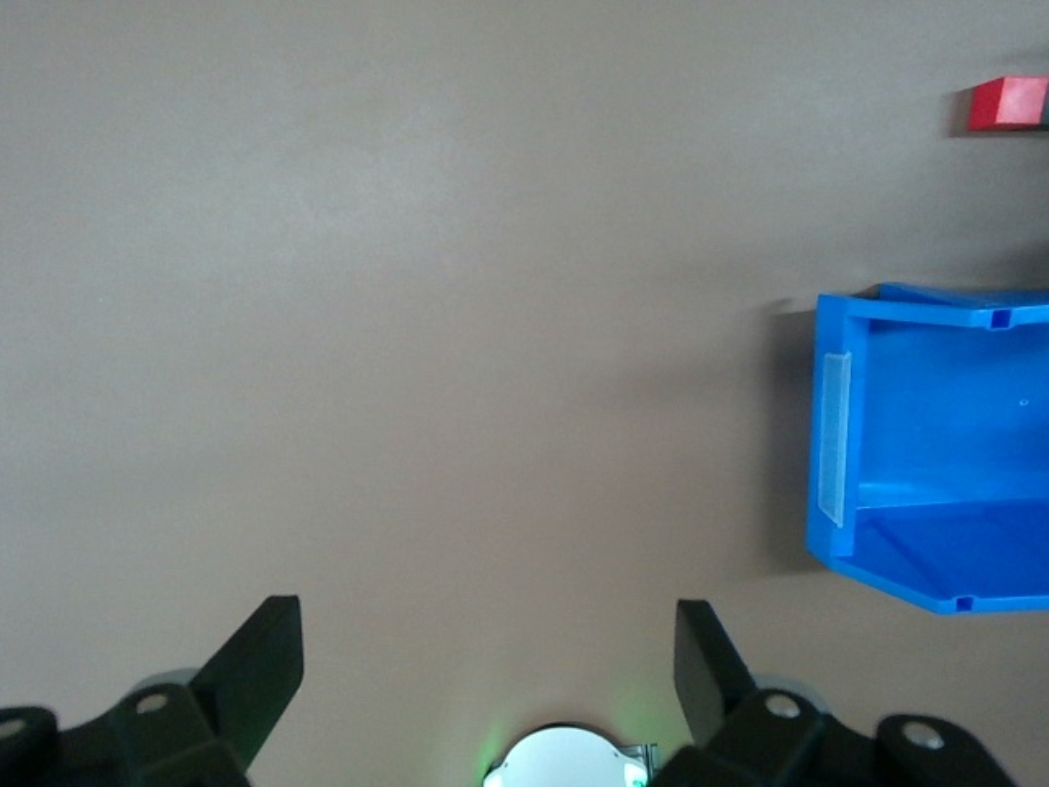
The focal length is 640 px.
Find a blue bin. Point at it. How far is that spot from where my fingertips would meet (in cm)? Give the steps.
Where the fingertips would meet: pixel (489, 640), depth ~ 16.4 cm
Blue bin: pixel (930, 394), depth ~ 57.6 cm
Ahead = object depth - fingertip depth = 57.6 - 16.4 = 41.2 cm
Right of the fingertips ~ 37.7 cm
Down from the fingertips ~ -6.8 cm
Straight-line distance = sqrt(ahead**2 + right**2 + down**2) = sqrt(41.2**2 + 37.7**2 + (-6.8)**2) = 56.3 cm
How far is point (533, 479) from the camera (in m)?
0.614
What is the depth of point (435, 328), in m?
0.579
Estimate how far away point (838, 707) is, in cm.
66.9
